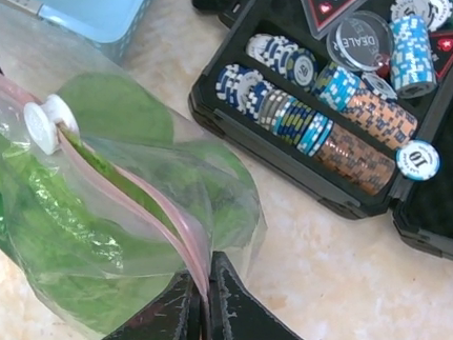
**How far is the bag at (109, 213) displaced sideways from the gripper fingers? A rough figure will do.**
3cm to the left

**Does the white slider appear on the left or right relative to the tool tip?**
left

**Camera-to-bag range? A rough figure will do.**
14cm

**Does the TCP fall short of the white slider after 1cm along its heading?**
yes

